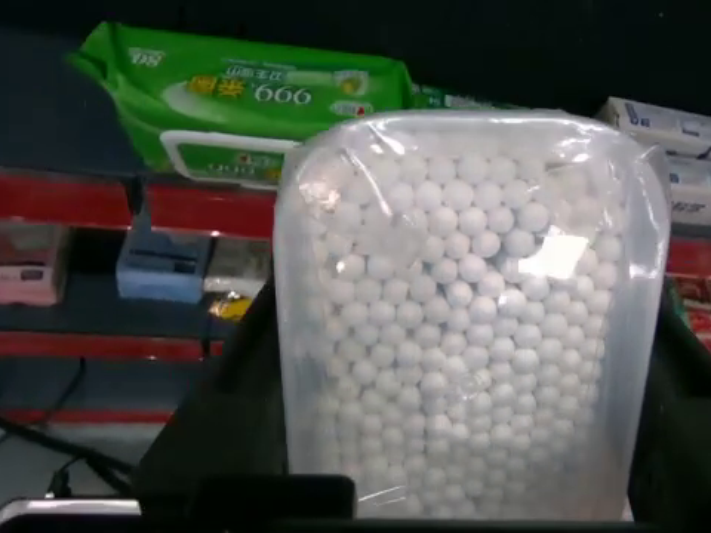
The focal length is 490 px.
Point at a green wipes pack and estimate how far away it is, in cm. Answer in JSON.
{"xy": [222, 98], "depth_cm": 29.8}
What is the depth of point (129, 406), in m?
1.01
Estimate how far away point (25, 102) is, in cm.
38.2
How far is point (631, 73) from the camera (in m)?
0.60
